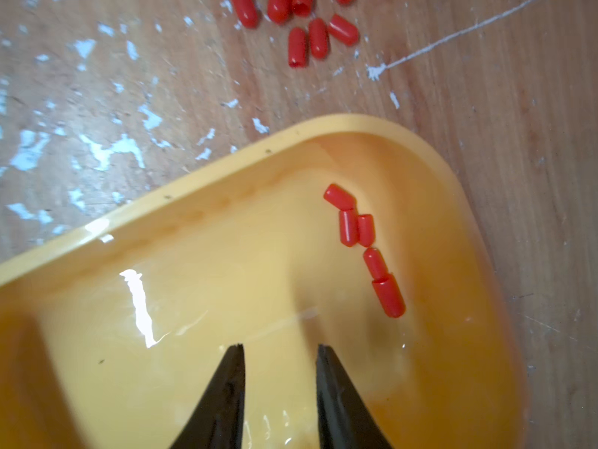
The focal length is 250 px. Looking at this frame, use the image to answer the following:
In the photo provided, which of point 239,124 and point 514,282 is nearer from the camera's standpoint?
point 239,124

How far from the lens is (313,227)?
6.11 inches

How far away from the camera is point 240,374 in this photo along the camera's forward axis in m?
0.087

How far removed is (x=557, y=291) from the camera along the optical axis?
188 millimetres

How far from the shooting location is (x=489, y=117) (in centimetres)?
16.9

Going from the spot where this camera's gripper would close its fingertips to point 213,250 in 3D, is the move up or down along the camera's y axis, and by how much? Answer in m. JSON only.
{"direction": "up", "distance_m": 0.035}

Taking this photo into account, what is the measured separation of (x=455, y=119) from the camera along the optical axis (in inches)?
6.52

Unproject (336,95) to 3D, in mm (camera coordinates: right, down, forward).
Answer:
(22, -73, 152)

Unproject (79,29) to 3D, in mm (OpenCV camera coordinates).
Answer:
(-118, -97, 127)

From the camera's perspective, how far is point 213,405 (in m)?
0.066

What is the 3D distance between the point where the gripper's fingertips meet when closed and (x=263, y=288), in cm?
6.1

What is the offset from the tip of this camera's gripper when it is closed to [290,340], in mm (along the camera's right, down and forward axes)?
(-2, 18, 62)

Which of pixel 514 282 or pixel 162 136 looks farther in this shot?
pixel 514 282

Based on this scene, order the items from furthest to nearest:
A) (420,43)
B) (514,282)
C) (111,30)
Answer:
1. (514,282)
2. (420,43)
3. (111,30)

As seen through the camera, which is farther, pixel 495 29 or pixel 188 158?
pixel 495 29

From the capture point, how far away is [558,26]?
173 mm

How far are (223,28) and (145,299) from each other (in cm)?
15.1

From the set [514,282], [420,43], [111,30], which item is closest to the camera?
[111,30]

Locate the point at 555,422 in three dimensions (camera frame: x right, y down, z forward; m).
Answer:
(0.188, 0.136, 0.196)

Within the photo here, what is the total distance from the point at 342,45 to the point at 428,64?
2.23 inches

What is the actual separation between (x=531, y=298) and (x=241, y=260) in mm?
202

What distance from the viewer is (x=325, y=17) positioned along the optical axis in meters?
0.148

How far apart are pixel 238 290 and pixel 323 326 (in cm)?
5.8

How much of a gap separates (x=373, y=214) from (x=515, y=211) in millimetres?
102

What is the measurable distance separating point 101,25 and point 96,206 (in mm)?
91

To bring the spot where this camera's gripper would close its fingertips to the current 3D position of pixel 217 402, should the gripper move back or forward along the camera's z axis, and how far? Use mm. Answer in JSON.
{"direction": "back", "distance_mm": 28}

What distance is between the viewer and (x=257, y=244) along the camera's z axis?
15.0cm
